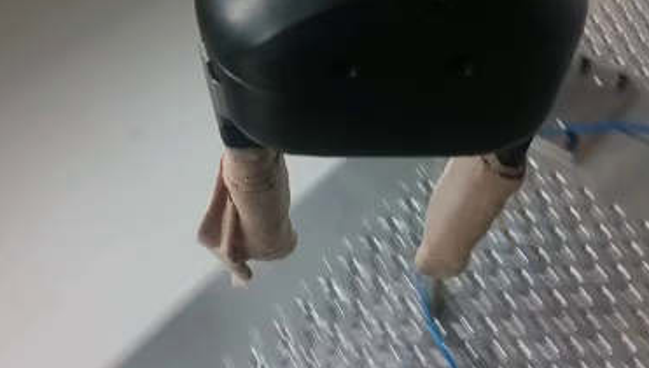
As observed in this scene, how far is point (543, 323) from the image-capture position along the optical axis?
0.960ft

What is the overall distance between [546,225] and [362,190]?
119 millimetres

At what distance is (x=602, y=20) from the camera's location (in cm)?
46.3

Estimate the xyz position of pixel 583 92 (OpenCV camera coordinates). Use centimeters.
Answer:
(19.5, -6.9, 40.2)

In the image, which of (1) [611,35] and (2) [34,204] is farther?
(1) [611,35]

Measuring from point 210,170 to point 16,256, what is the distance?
0.14m

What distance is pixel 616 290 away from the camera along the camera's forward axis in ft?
0.99

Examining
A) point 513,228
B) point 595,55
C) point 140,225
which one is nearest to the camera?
point 513,228

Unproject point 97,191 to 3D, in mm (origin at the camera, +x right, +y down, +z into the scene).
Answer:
(-160, 6, 378)

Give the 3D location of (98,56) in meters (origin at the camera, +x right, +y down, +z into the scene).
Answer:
(-0.198, -0.111, 0.477)

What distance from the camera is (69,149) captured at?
40.6cm

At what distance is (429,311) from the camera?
30.1 centimetres

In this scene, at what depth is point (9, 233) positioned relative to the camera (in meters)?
0.36

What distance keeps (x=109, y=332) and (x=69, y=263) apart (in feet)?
0.20

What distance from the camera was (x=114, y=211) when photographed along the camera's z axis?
36.6 cm

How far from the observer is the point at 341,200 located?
35.6cm

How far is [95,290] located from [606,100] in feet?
1.24

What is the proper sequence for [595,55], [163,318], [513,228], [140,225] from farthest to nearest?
[595,55]
[140,225]
[513,228]
[163,318]

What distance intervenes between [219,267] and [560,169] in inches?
9.31

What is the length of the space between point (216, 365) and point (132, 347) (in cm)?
5.1

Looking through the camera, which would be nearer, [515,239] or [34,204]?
[515,239]

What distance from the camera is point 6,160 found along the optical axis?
403 millimetres

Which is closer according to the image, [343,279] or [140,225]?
[343,279]
